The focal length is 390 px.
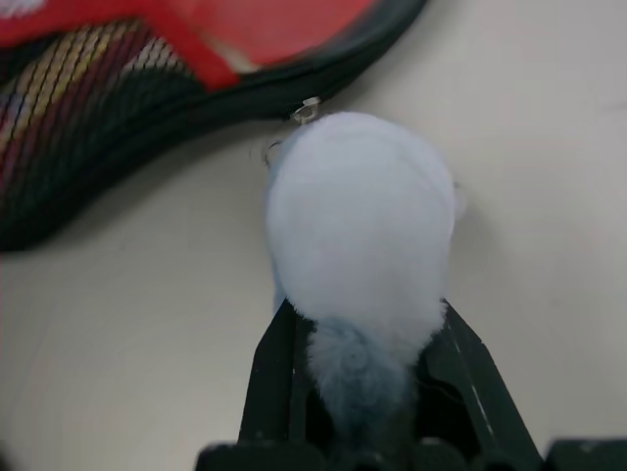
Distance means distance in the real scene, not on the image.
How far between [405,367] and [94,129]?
0.393 ft

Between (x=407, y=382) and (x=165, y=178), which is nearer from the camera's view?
(x=407, y=382)

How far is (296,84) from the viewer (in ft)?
0.439

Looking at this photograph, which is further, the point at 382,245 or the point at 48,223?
the point at 48,223

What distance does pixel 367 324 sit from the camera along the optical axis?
63mm

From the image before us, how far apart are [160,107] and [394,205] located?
9.6 cm

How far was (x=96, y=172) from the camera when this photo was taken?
128 millimetres

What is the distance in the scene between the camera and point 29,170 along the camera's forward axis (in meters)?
0.124

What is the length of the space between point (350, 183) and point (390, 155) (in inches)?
0.44

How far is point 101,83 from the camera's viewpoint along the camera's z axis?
127 mm

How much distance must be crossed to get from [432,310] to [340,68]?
10.2cm

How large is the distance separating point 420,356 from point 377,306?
0.011m

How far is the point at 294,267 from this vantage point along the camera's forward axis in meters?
0.067

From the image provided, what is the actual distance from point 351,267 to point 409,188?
0.018 metres

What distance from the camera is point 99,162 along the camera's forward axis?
0.418 ft

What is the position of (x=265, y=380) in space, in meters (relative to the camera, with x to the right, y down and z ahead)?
(-0.007, 0.023, 0.061)

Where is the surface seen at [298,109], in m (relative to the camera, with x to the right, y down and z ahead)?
(-0.004, -0.045, 0.138)

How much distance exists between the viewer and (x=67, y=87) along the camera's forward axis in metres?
0.125

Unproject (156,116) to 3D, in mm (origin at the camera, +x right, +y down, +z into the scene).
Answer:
(-50, -39, 127)

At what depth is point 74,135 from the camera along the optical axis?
0.409 feet

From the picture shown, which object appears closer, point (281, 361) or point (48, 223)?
point (281, 361)
